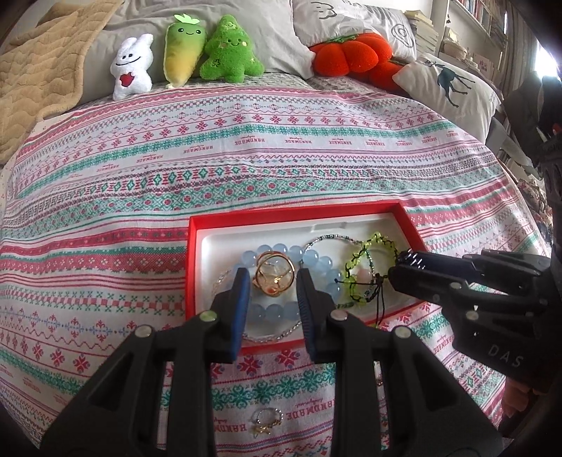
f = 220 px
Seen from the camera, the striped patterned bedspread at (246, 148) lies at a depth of 27.6 cm.
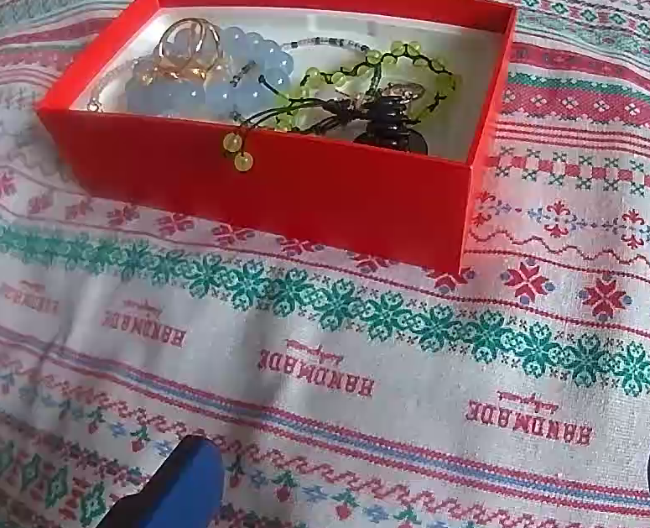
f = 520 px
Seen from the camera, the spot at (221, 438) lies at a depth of 16.3 cm.
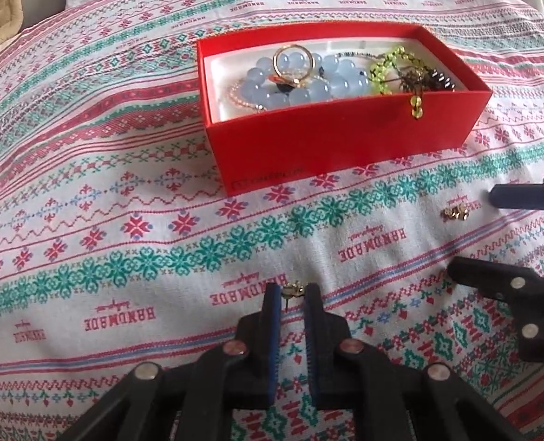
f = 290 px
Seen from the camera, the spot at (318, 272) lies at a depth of 14.3 cm.
